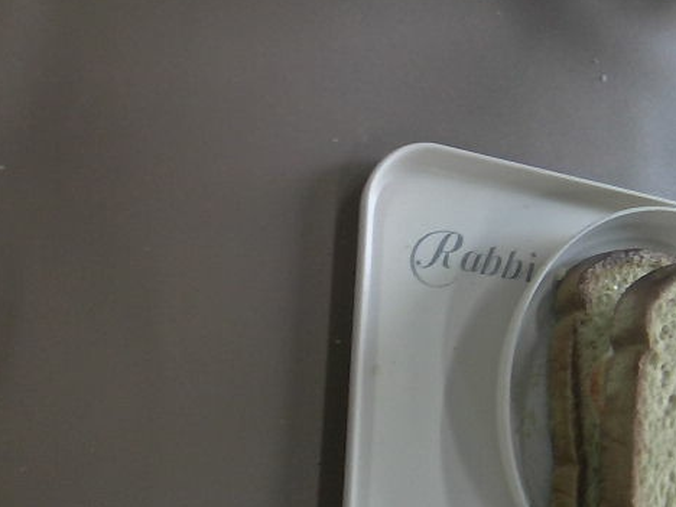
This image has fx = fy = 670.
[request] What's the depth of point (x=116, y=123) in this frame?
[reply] 0.267 m or so.
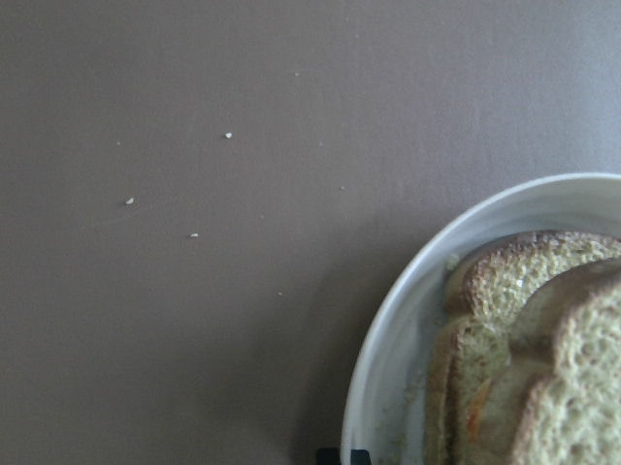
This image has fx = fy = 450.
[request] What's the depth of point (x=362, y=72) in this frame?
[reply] 0.178 m or so.
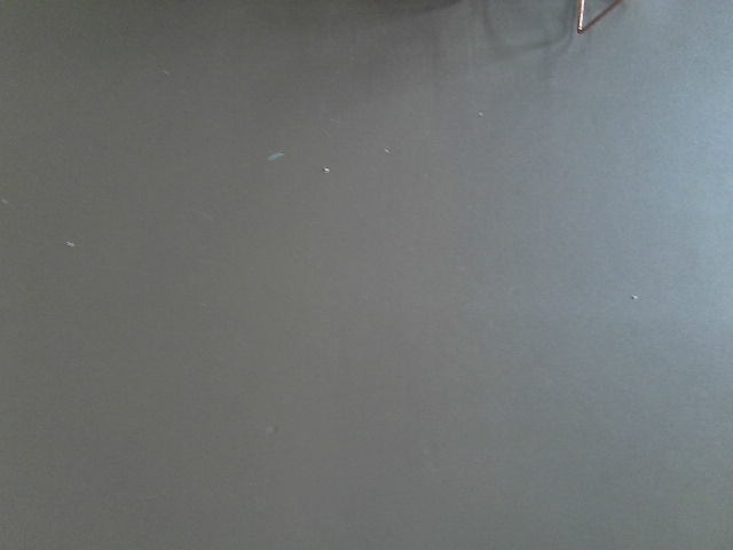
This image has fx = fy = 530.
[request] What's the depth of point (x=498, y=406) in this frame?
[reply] 0.356 m or so.
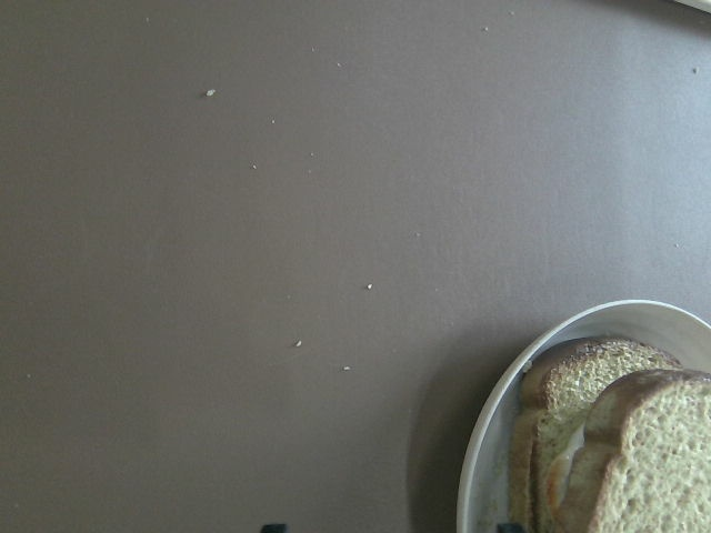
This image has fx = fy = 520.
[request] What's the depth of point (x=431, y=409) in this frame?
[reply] 0.245 m or so.
